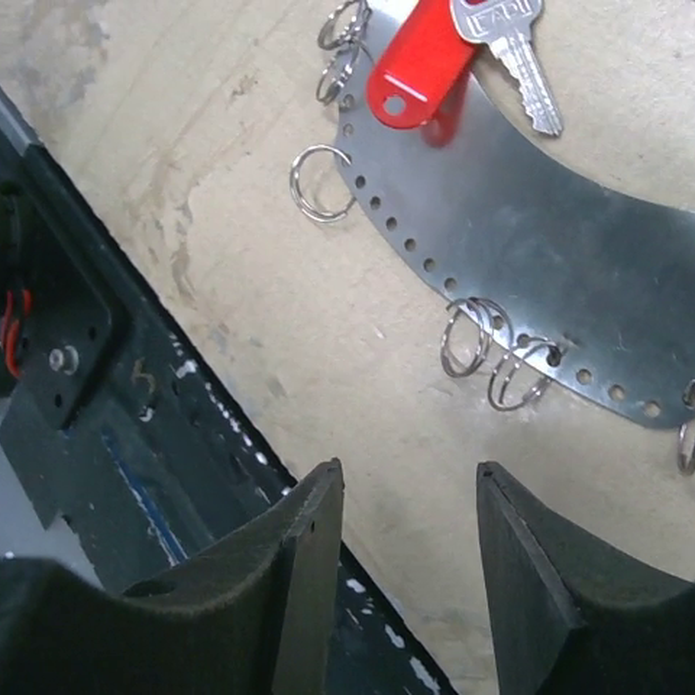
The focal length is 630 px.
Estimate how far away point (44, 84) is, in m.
0.319
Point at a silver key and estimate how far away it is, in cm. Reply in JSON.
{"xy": [490, 29], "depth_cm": 18.2}
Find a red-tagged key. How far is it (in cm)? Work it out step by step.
Location: (426, 58)
Edges: (390, 44), (453, 86)
Size in pixels = √((453 − 390)² + (86 − 44)²) = 76 px
Physical size ≈ 2.2 cm
Depth = focal length × physical size ÷ size in pixels = 630 × 2.2 ÷ 76 = 18.2 cm
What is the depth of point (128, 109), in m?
0.280
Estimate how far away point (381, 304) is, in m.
0.205
